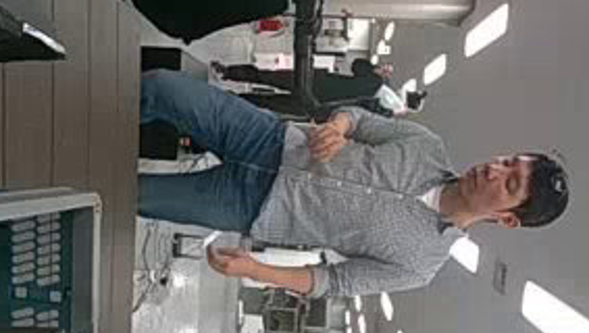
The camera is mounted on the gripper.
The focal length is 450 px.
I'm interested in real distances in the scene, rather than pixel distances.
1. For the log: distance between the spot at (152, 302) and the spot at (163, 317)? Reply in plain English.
They're about 0.23m apart.
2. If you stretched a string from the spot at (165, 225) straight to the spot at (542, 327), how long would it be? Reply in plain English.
My estimate is 2.82m.
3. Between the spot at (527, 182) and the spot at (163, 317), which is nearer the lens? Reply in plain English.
Going with the spot at (527, 182).
